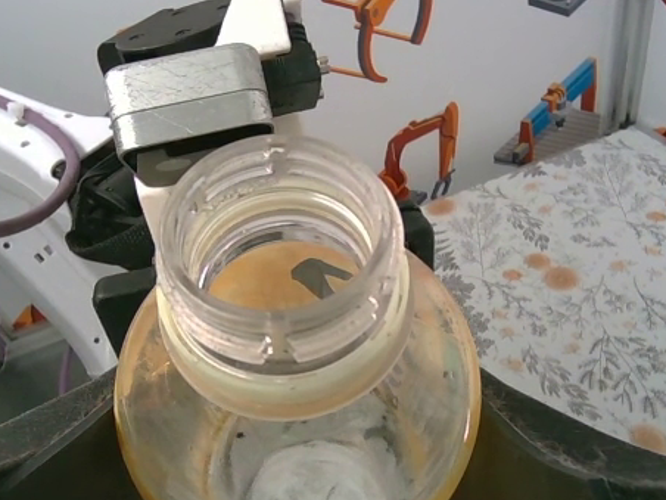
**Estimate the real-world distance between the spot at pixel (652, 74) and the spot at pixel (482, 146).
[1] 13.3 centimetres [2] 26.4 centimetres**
2

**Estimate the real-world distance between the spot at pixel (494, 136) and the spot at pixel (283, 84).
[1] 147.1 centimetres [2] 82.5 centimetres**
2

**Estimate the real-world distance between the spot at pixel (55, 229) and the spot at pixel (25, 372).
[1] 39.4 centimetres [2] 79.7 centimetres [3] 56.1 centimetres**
1

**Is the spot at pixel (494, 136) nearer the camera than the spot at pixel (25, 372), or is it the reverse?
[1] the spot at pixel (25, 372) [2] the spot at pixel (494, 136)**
1

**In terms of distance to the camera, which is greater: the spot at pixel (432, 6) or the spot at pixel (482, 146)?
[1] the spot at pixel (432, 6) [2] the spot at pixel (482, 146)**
2

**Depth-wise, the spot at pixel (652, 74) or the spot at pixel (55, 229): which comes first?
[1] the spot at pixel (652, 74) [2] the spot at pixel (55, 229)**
2

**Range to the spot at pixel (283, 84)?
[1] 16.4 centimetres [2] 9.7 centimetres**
1

